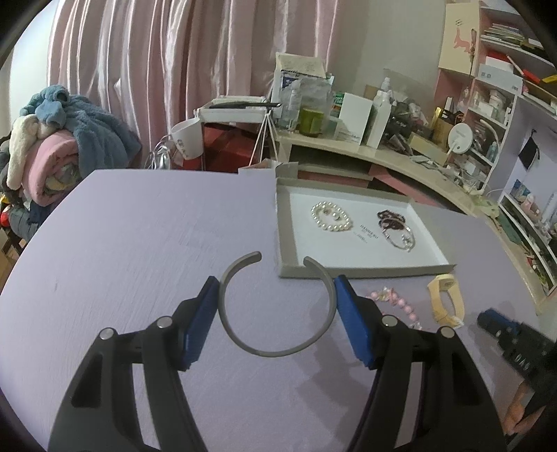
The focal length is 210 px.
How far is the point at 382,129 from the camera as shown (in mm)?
710

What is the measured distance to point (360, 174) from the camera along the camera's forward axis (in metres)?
0.76

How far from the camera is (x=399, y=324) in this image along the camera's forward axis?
0.213 feet

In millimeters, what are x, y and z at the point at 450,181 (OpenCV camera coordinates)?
(776, -207, 713)

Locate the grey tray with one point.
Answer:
(284, 239)

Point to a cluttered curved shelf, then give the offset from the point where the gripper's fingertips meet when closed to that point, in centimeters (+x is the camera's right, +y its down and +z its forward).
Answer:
(400, 156), offset (52.7, -34.0, 64.8)

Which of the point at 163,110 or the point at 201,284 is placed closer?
the point at 201,284

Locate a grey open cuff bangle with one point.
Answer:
(274, 351)

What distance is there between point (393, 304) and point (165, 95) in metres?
1.10

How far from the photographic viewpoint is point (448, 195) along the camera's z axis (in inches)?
23.32

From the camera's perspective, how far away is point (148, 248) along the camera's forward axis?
25.0cm

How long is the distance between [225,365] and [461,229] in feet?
1.92

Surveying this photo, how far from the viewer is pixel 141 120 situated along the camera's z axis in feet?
2.68

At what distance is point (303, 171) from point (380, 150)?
35.6cm

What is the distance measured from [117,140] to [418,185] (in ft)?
4.35

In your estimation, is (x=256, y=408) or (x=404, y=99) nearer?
(x=256, y=408)

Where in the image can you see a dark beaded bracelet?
[389, 218]

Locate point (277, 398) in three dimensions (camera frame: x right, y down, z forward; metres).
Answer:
(0.000, 0.152, 0.145)

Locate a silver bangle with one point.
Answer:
(401, 239)

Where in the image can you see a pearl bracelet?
(331,217)

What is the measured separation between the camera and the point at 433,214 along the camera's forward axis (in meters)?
0.42

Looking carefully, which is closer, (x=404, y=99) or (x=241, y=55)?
(x=241, y=55)

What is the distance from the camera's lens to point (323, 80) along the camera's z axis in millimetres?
658
